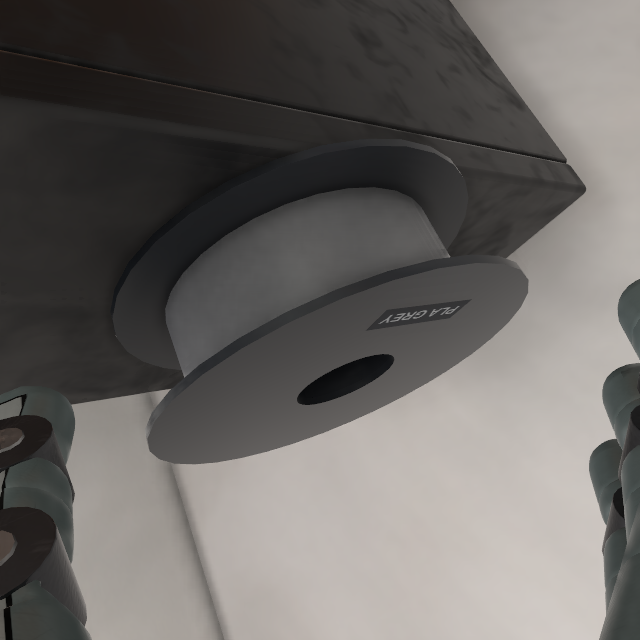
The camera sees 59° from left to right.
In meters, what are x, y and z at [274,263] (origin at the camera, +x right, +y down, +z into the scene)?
(-0.019, -0.023, 0.232)

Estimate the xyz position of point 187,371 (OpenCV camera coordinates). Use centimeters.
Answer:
(-6.1, 2.4, 26.3)

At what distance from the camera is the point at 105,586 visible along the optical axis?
90.3cm

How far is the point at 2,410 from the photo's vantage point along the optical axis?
0.374ft

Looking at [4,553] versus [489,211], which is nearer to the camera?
[4,553]

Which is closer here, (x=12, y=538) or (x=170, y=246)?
(x=12, y=538)

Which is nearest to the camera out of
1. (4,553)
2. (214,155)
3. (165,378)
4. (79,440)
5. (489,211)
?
(4,553)

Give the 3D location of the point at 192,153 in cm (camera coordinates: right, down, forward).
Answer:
(-4.5, -5.9, 20.0)

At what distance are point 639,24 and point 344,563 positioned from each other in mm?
613

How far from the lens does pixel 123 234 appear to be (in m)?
0.223

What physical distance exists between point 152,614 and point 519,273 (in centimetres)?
90.5

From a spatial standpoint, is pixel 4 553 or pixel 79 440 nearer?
pixel 4 553

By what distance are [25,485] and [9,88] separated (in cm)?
12.0

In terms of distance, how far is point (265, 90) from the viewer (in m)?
0.228

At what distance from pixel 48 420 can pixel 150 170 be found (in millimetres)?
113

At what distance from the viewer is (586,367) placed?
0.441 metres

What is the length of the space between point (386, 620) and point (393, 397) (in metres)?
0.397

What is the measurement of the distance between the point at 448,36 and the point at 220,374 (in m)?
0.306

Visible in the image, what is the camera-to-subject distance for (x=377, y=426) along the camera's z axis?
2.056 ft

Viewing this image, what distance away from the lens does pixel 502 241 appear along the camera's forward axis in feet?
1.264

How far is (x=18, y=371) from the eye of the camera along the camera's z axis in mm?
282

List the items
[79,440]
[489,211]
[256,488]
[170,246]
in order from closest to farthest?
[170,246]
[489,211]
[256,488]
[79,440]

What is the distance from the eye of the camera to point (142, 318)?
10.91 inches
